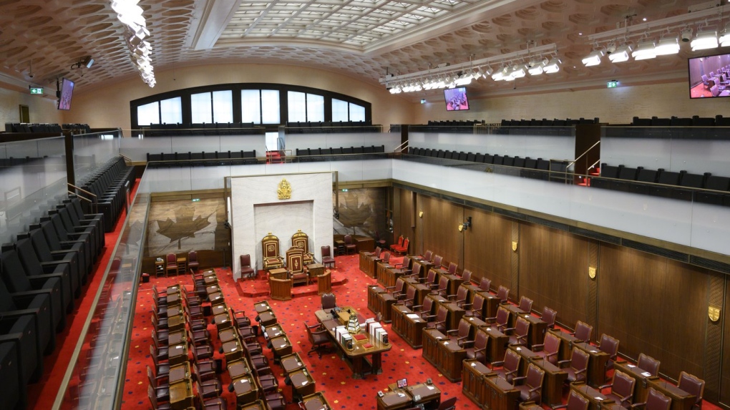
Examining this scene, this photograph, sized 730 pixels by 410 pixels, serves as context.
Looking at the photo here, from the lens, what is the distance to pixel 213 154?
904 inches

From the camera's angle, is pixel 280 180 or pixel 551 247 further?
pixel 280 180

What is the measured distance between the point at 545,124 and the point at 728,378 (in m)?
10.2

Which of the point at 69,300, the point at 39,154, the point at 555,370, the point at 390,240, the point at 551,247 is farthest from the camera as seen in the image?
the point at 390,240

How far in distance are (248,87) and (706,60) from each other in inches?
837

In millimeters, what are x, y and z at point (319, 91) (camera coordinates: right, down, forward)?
(-2601, -6514, 29547)

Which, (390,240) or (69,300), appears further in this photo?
(390,240)

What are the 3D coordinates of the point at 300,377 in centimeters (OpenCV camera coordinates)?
(-129, 347, 1038)

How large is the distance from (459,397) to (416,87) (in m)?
15.8

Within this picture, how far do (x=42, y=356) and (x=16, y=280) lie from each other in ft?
3.87

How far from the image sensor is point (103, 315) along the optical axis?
465cm

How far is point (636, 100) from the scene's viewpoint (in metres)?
17.2

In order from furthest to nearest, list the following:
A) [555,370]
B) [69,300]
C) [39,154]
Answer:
[555,370]
[39,154]
[69,300]

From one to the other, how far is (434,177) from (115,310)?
49.4 ft

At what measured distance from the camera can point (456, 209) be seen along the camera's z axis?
744 inches

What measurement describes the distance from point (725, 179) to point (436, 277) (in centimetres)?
849

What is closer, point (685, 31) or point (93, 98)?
point (685, 31)

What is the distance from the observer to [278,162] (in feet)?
69.3

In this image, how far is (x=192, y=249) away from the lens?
21203 mm

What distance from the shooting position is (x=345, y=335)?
39.5 ft

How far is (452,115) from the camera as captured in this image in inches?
1075

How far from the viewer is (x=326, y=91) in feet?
97.5

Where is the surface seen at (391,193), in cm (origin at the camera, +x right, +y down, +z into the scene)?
(121, -53, 2394)
